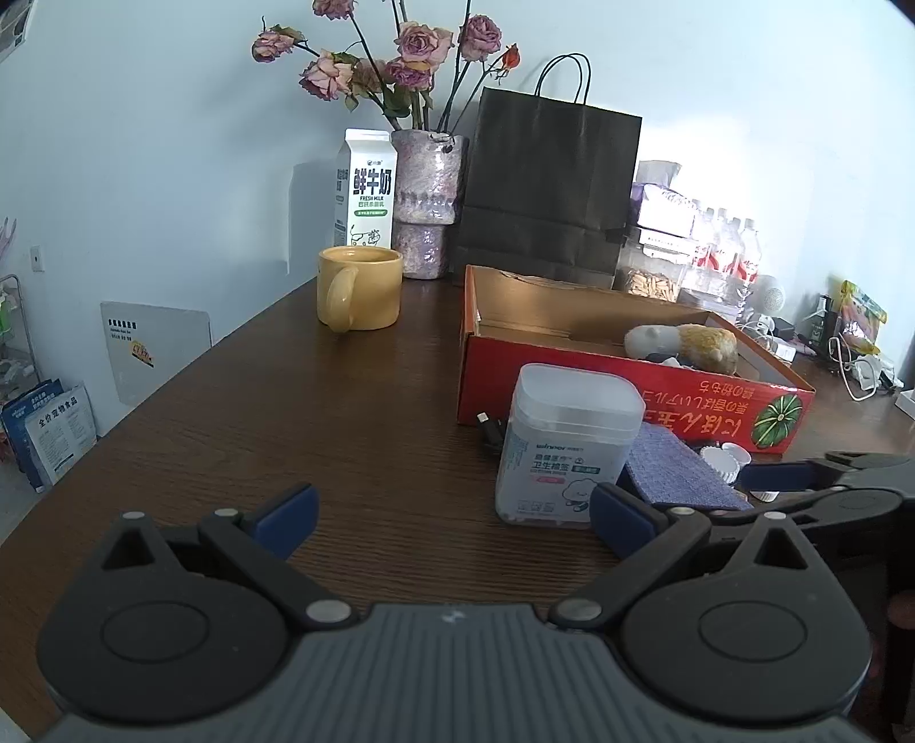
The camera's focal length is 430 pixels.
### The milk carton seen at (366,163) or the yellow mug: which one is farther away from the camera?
milk carton

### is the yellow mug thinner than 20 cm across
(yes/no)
Yes.

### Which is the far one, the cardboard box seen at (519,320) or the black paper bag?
black paper bag

